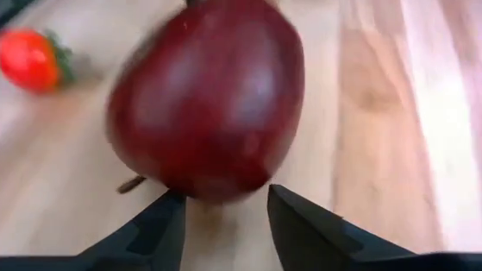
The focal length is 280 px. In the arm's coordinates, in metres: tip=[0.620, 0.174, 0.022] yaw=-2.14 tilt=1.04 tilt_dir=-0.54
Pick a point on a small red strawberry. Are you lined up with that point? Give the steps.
Small red strawberry: at (31, 58)
Going straight down, the gripper lands at: (234, 199)
Error right in the image ≈ -0.102 m
Error up in the image ≈ 0.074 m
Image right, in the arm's axes = (cos(yaw), sin(yaw)) = (cos(-2.14), sin(-2.14)) = (-0.539, -0.842)
Image up, in the arm's axes = (-sin(yaw), cos(yaw)) = (0.842, -0.539)
Move = error right × image right + error up × image up = -0.102 × (-0.539, -0.842) + 0.074 × (0.842, -0.539) = (0.117, 0.046) m
Goal = tip + move = (0.620, 0.174) + (0.117, 0.046) = (0.737, 0.220) m
Distance to move = √(0.117² + 0.046²) = 0.126 m
Lined up (within 0.02 m)? 0.126 ≥ 0.02, so no
